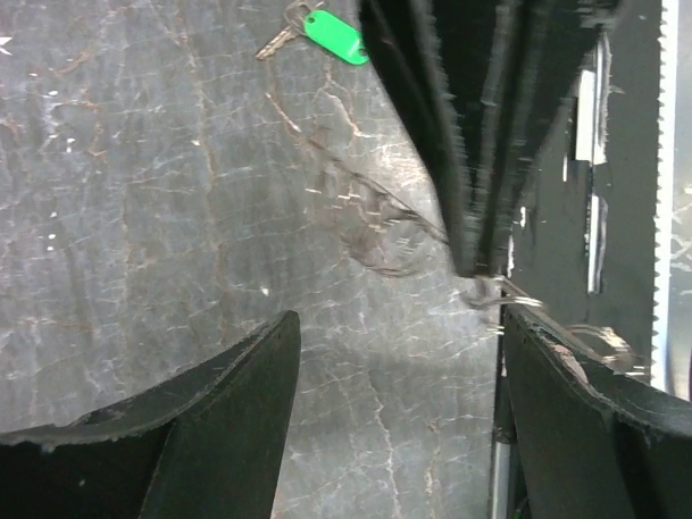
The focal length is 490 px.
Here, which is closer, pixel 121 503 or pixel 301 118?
pixel 121 503

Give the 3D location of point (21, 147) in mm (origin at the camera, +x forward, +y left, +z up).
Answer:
(325, 198, 69)

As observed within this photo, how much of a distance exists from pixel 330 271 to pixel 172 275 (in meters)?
0.099

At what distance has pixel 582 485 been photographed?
0.080m

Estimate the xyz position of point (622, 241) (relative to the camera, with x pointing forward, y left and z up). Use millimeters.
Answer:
(337, -202, 13)

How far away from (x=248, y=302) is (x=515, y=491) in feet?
0.724

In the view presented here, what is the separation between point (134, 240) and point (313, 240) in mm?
110

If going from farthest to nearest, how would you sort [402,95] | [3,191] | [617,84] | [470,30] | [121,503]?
[617,84] → [3,191] → [402,95] → [470,30] → [121,503]

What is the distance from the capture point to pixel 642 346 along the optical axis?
333 mm

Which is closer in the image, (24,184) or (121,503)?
(121,503)

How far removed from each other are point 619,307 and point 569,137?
0.129 m

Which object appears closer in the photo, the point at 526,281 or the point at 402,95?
the point at 402,95

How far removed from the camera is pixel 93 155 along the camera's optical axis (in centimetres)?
32.7

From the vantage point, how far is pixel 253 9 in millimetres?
337

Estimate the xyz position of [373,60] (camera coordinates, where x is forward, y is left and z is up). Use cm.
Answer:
(13.8, -0.8, 5.6)

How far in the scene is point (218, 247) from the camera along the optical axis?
0.327 meters

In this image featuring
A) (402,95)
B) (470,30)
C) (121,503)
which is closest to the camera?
(121,503)

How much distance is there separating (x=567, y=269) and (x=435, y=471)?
168 millimetres

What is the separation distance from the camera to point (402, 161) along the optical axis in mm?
336

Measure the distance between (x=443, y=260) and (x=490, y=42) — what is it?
0.835 ft

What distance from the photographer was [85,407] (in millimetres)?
318

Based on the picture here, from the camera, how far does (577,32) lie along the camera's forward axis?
0.086 metres

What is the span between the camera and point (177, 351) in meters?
0.323
